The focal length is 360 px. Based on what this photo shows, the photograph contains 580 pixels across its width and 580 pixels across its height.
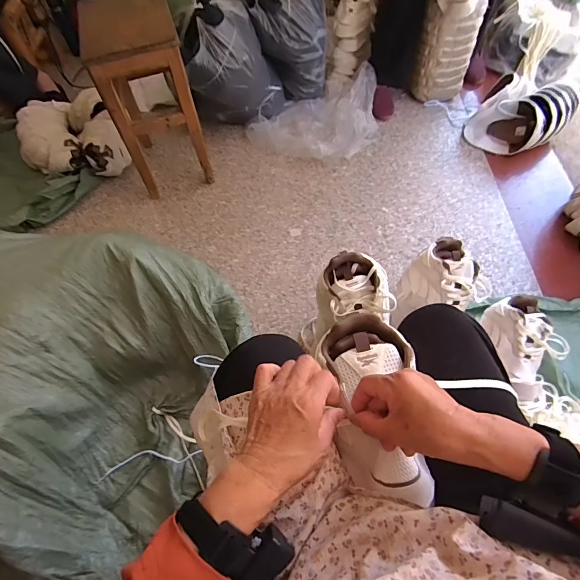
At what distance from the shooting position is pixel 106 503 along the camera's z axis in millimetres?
701

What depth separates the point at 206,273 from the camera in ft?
2.894

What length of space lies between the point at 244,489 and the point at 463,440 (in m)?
0.186

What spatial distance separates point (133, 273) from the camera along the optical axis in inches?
30.79

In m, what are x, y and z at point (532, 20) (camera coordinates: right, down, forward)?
(0.861, -0.946, 1.420)

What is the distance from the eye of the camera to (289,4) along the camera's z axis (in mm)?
1275

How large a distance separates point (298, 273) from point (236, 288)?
0.585 ft

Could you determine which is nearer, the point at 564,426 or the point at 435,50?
the point at 564,426

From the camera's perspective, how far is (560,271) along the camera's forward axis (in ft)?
3.535

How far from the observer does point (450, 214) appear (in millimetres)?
1142

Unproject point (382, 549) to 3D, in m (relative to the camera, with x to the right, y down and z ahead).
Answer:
(0.079, 0.222, 0.291)

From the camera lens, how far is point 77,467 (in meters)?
0.699

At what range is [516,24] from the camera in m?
1.460

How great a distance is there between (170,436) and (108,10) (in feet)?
3.486

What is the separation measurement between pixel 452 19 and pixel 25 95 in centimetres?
152.2

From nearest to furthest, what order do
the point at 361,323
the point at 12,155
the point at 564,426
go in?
the point at 361,323 → the point at 564,426 → the point at 12,155

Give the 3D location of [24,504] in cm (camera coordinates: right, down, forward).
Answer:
(-43.7, 35.5, 55.4)

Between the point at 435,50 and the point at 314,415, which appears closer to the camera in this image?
the point at 314,415

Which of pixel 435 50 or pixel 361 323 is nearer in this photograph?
pixel 361 323

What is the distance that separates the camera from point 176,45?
36.34 inches

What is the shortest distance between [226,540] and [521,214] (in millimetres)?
1213

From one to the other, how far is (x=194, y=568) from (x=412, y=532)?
0.177m

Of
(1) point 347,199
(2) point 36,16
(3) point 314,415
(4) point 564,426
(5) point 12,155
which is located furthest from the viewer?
(2) point 36,16
